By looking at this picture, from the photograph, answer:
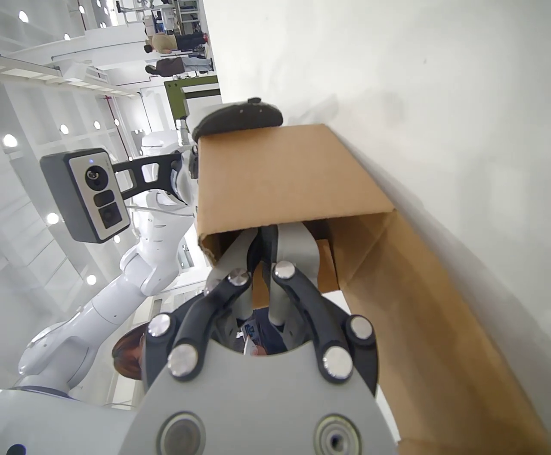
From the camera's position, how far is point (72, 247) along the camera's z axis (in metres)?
4.012

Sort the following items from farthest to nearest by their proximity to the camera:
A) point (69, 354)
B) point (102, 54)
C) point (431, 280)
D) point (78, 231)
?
point (102, 54)
point (69, 354)
point (78, 231)
point (431, 280)

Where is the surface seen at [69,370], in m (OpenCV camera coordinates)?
(-0.430, 0.328, 0.397)

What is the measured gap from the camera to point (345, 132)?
11.2cm

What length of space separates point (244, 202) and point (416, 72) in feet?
0.249

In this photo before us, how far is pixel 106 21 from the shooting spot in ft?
14.482

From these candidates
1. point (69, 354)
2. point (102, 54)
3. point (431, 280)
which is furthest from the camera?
point (102, 54)

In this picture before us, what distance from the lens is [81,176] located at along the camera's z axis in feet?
0.460

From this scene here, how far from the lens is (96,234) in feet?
0.494

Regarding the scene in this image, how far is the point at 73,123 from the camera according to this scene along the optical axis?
4614mm

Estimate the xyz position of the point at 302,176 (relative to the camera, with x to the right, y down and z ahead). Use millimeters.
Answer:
(14, -18, 90)

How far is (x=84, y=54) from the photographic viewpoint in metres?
4.124

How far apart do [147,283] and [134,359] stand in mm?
526

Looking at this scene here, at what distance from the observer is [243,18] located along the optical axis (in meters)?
0.215

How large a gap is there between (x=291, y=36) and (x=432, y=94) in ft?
0.392

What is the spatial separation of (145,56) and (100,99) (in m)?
2.512

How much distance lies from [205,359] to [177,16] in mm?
6057

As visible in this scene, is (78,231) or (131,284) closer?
(78,231)

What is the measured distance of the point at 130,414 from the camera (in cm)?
33.4

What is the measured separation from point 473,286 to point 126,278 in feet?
1.844

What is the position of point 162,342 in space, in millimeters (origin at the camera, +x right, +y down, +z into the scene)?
(-34, 39, 63)

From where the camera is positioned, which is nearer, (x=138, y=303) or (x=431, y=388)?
(x=431, y=388)
